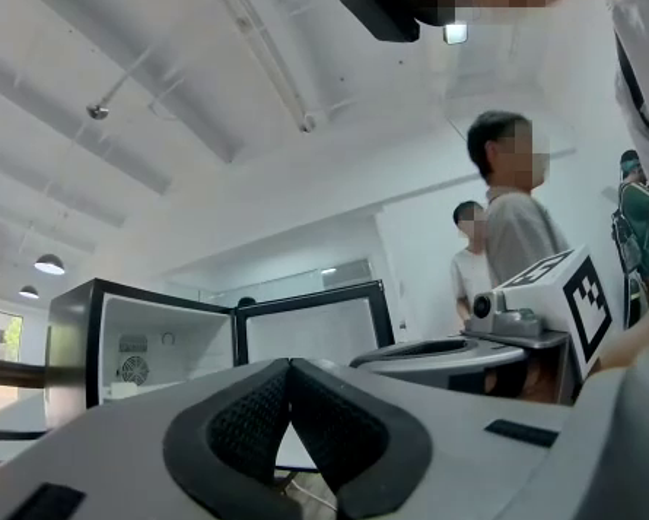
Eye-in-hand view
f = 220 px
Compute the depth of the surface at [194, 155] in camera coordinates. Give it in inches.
I'd estimate 114.3 in.

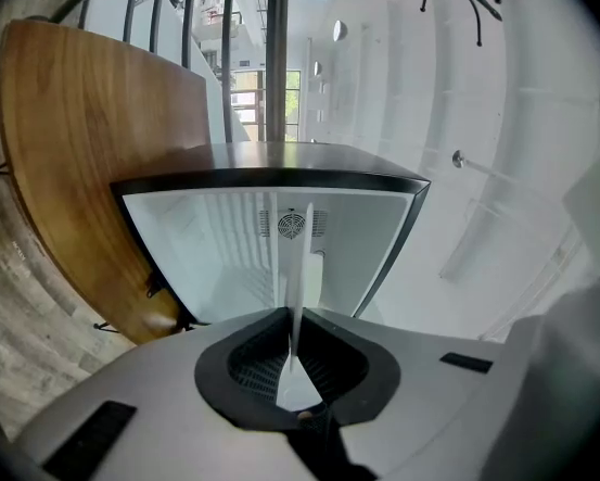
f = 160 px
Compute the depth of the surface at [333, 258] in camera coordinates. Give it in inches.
I'd estimate 19.0 in.

